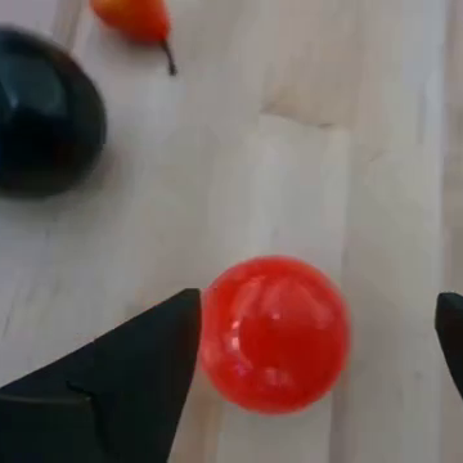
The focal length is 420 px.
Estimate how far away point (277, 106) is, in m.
0.19
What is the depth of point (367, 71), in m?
0.20
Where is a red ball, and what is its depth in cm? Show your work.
Pixel: (274, 346)
Opposite edges: (271, 413), (278, 256)
Apparent span = sqrt((278 - 271)^2 + (413 - 256)^2) = 157 px
Real span: about 5.0 cm
Distance = focal length * real span / apparent span = 420 * 5.0 / 157 = 13.4 cm
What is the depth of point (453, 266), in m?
0.19
